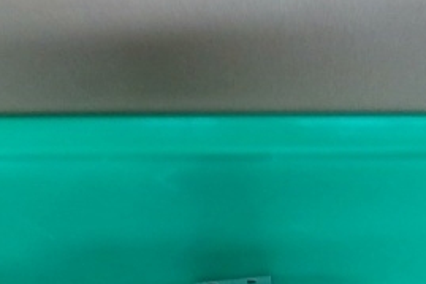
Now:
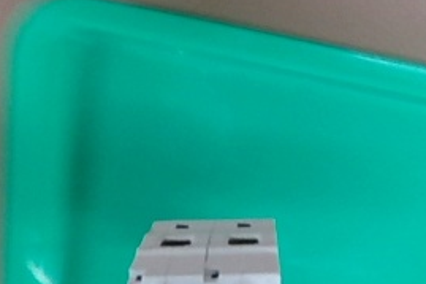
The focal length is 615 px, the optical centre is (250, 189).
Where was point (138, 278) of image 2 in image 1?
moved
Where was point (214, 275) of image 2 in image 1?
moved
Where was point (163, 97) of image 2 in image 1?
out of view
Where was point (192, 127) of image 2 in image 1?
[39, 243]
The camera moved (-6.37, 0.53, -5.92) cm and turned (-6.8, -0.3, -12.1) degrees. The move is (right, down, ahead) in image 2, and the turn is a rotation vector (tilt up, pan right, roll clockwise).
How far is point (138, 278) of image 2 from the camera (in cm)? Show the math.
Match in image 1: it moved, so can't triangulate
Depth by eye ≈ 14.7 cm
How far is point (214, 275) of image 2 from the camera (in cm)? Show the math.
Match in image 1: it moved, so can't triangulate
Depth by eye ≈ 14.7 cm
